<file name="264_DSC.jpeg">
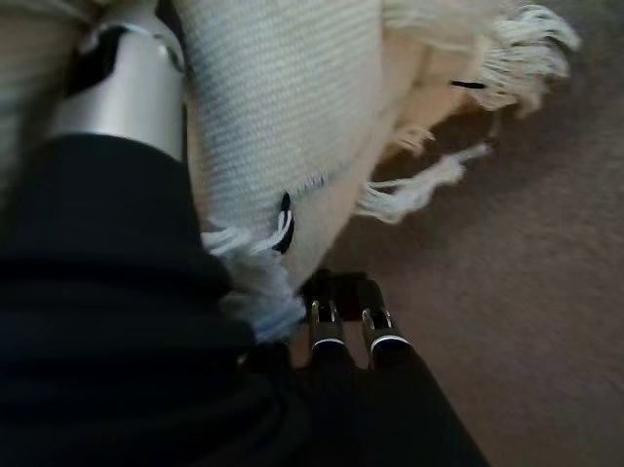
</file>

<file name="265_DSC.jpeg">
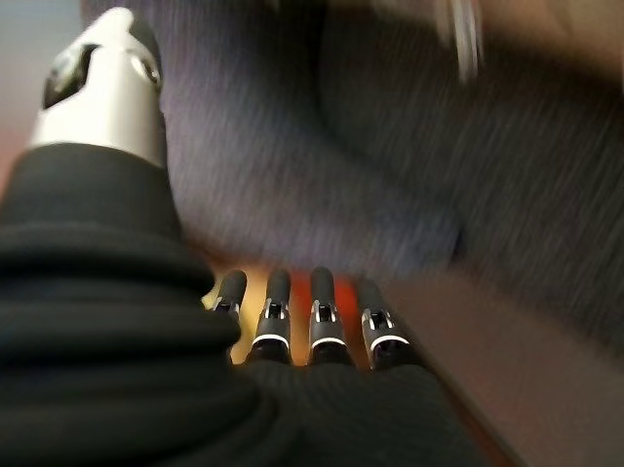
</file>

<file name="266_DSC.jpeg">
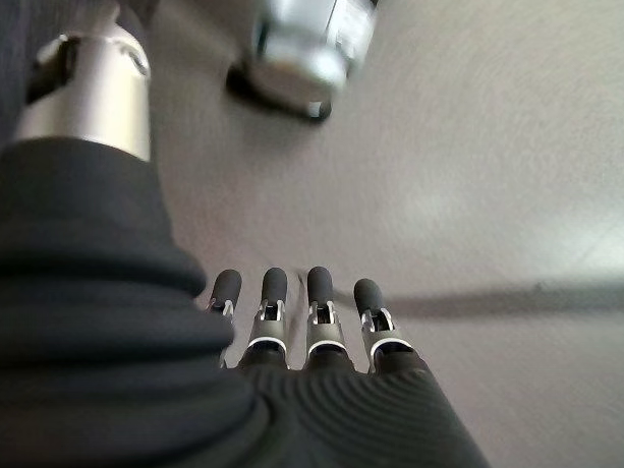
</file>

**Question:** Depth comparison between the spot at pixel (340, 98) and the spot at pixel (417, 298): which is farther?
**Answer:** The spot at pixel (417, 298)

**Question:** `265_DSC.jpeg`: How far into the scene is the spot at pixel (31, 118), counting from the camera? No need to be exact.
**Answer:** 651mm

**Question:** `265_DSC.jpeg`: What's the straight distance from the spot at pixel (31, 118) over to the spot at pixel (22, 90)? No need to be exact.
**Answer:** 53mm

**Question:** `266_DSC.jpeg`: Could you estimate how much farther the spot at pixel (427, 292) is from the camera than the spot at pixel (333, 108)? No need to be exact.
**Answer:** 110mm

